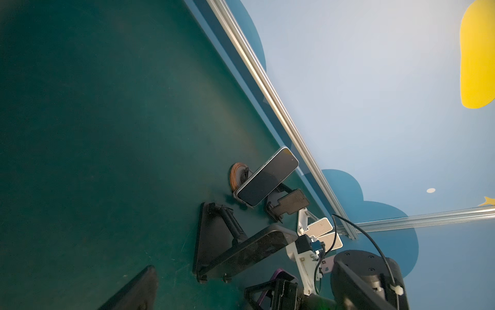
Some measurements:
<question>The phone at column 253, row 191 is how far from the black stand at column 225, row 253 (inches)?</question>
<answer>6.2</answer>
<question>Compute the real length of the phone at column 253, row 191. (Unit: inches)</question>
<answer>5.8</answer>
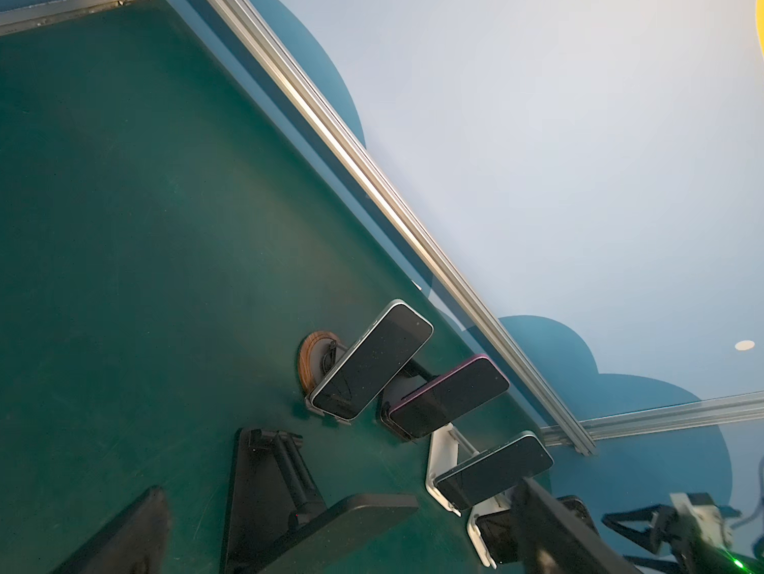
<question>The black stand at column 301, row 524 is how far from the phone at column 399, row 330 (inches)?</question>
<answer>7.2</answer>
